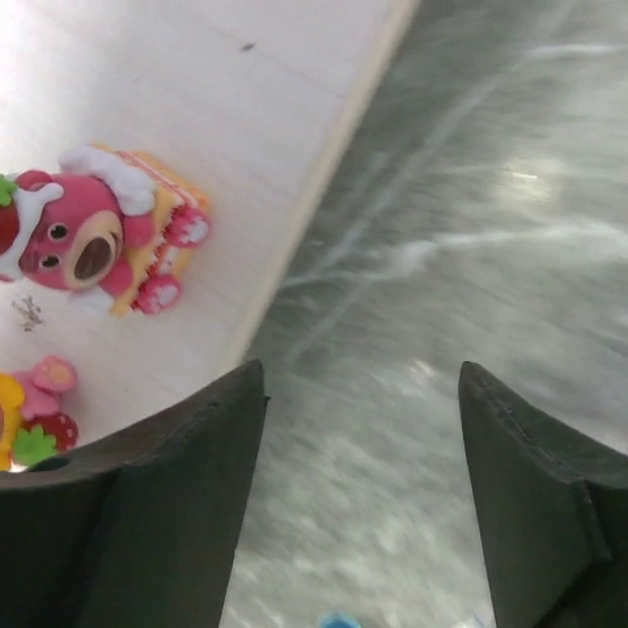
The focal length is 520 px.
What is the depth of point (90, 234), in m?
0.148
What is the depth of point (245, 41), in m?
0.171
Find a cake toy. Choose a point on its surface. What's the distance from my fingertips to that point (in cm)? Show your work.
Where the fingertips would meet: pixel (360, 375), depth ≈ 14.9 cm
Cake toy: pixel (105, 232), depth ≈ 15.1 cm
Forward = object depth - fingertip depth = 15.1 - 14.9 = 0.2 cm
Right of the fingertips ≈ -7.5 cm
Down from the fingertips ≈ -4.2 cm
Straight-line distance = √(forward² + right² + down²) = √(0.2² + (-7.5)² + (-4.2)²) = 8.6 cm
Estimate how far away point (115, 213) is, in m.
0.154
